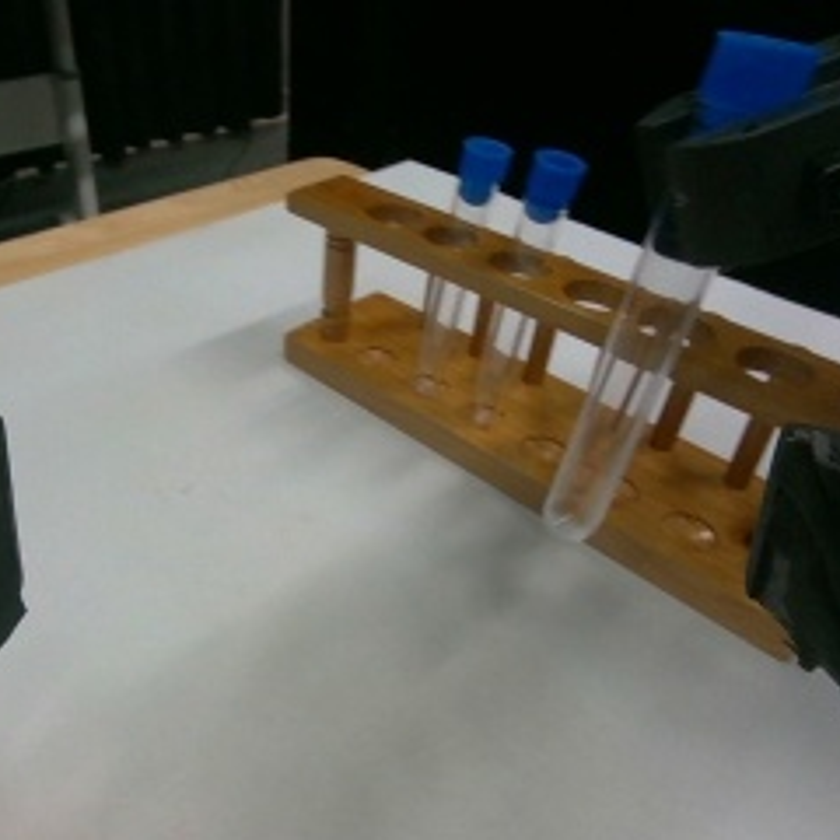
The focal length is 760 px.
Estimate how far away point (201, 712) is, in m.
0.224
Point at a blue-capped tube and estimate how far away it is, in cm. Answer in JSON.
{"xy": [484, 152], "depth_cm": 26.6}
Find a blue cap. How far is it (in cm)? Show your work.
Pixel: (761, 68)
Endpoints: (704, 75), (800, 96)
Apparent size = sqrt((800 - 704)**2 + (96 - 75)**2) = 98 px
Real size ~ 1.6 cm
Depth = focal length * real size / apparent size = 760 * 1.6 / 98 = 12.4 cm
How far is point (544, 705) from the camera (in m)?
0.230
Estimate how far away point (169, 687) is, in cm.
23.1
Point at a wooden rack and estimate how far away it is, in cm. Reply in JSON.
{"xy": [673, 533], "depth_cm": 26.9}
